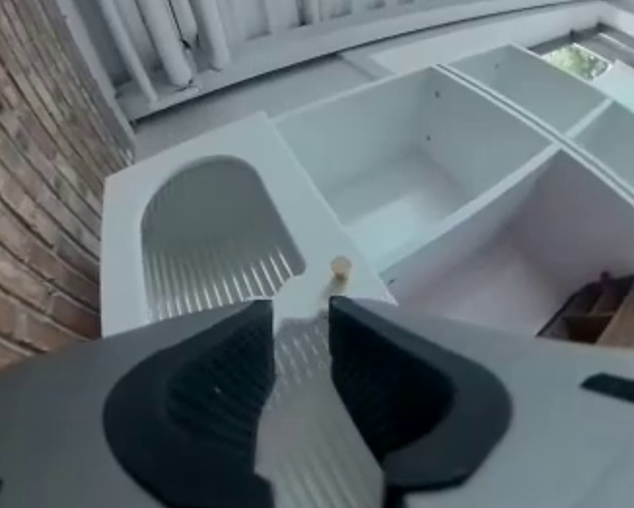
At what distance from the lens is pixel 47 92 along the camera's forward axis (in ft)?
1.379

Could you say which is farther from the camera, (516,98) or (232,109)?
(232,109)

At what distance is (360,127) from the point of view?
566mm

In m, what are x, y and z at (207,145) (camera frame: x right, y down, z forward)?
(-0.177, -0.167, 0.425)

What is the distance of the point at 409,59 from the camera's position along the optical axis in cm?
128.1

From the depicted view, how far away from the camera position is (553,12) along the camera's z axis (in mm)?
1488

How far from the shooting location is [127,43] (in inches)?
24.69

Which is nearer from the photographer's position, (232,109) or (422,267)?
(422,267)

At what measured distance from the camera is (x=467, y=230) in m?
0.380

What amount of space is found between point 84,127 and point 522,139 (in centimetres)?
98.7

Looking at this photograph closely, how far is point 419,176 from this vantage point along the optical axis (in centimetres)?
67.8

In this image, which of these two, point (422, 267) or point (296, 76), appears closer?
point (422, 267)

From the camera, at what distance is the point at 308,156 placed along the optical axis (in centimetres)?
56.2

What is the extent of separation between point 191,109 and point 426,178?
988mm

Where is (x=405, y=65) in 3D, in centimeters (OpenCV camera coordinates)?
(48.9, -96.7, 129.5)

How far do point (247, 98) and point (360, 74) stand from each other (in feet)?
1.697

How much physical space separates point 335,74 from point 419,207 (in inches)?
33.82

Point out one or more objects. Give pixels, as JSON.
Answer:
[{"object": "door", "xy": [199, 240]}]
